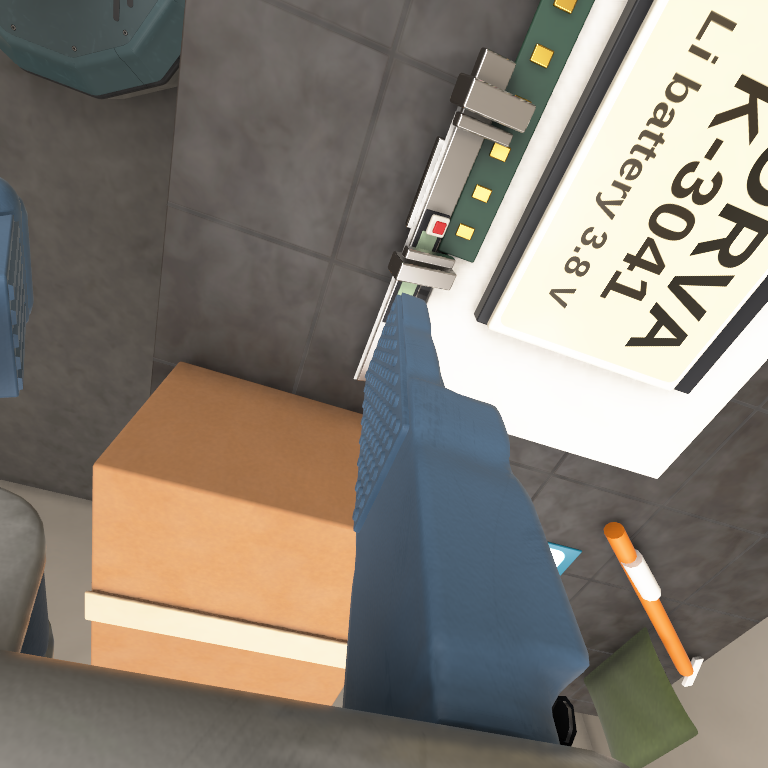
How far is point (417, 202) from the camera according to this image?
405 mm

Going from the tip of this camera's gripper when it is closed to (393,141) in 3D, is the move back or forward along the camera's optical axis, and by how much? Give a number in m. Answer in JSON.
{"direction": "forward", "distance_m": 0.252}

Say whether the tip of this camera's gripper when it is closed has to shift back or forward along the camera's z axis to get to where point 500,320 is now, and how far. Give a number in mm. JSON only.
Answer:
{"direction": "forward", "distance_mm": 290}

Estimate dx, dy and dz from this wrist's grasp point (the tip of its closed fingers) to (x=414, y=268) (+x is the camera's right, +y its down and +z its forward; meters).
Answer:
(0.029, -0.088, 0.254)

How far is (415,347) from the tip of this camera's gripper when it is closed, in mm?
40

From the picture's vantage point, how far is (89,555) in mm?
1518

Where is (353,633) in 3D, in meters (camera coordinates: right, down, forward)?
(-0.005, 0.043, 0.076)

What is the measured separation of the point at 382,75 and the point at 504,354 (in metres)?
0.288

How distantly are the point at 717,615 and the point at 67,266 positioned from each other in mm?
1673

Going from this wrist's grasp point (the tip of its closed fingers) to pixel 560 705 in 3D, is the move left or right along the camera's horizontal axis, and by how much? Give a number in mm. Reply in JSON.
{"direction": "right", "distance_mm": 23}

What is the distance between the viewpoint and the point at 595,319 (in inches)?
17.02

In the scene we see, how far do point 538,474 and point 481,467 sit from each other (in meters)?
0.572

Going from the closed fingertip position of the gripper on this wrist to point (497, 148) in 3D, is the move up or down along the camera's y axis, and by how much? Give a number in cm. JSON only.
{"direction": "up", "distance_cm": 18.3}

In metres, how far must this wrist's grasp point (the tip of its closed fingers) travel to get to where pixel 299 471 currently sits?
0.317

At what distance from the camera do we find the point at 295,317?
48.5 cm

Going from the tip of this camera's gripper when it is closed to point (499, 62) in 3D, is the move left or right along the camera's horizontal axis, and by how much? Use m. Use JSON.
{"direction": "right", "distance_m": 0.089}

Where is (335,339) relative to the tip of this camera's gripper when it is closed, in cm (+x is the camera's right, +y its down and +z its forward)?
(-5.3, -3.4, 35.5)

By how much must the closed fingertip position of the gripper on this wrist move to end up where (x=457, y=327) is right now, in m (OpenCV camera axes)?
(0.080, -0.044, 0.329)

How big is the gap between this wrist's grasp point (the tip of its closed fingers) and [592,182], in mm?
322

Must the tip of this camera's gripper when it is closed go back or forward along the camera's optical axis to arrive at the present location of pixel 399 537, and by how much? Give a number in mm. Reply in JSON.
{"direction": "back", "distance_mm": 77}
